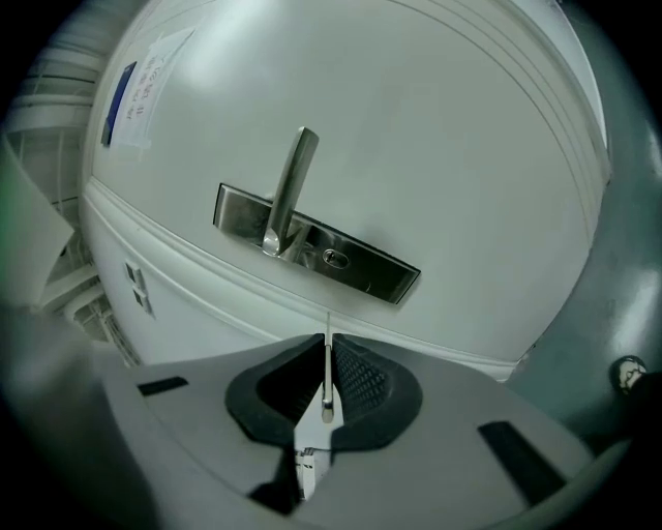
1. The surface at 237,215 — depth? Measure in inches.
8.1
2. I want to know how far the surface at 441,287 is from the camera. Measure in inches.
9.1
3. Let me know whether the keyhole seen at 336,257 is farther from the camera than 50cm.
No
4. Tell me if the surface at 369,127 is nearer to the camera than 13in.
Yes
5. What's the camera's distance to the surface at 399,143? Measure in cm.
16.4
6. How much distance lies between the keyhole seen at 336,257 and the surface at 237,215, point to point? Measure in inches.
6.2
